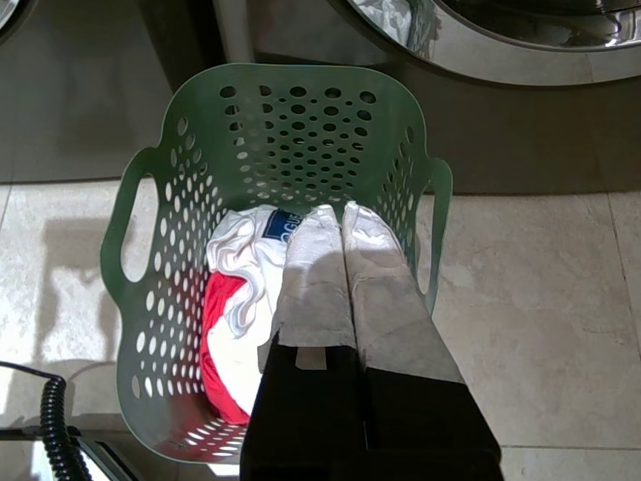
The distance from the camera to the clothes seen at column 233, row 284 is 23.6 inches.
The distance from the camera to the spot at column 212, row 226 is 25.2 inches.
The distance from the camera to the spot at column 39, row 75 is 20.7 inches.
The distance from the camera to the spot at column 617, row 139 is 24.6 inches.
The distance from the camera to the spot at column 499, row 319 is 28.3 inches.
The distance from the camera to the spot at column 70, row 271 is 28.4 inches.
